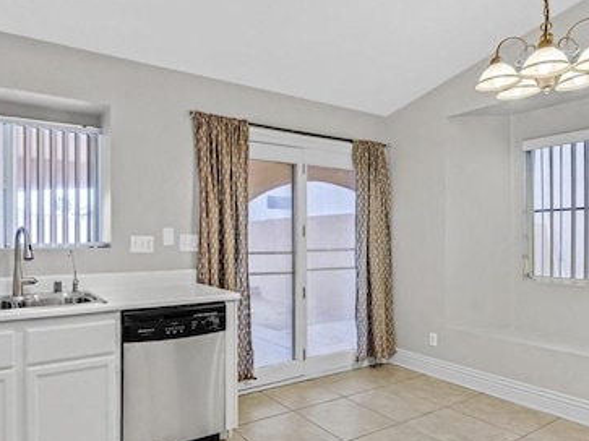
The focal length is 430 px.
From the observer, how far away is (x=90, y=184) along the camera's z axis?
290 cm

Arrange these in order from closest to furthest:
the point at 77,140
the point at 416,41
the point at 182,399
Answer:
the point at 182,399 < the point at 77,140 < the point at 416,41

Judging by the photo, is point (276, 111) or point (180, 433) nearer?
point (180, 433)

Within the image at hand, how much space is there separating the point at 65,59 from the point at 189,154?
1041 millimetres

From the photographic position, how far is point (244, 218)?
3.38m

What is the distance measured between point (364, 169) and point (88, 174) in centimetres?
256

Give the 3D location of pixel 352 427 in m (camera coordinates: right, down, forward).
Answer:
(0.38, 1.42, 2.97)

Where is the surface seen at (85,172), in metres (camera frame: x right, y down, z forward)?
(-1.51, -0.35, 2.88)

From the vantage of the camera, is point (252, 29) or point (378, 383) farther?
point (378, 383)

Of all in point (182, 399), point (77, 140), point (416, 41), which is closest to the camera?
point (182, 399)

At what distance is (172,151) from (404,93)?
90.4 inches

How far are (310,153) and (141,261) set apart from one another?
6.06 ft

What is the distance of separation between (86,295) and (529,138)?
4.02 meters

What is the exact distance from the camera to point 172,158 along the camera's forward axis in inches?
122

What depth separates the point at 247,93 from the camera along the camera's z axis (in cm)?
354

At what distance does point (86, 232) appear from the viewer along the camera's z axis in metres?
2.86

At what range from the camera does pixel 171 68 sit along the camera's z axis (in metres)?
3.09

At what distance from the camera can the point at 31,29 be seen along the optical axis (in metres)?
2.44

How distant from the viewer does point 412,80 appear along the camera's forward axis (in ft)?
13.2

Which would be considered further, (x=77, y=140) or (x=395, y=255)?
(x=395, y=255)

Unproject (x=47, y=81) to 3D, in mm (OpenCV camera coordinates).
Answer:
(-1592, -895, 2561)

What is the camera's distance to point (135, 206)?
2.92 meters

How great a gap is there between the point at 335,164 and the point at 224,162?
4.13 feet
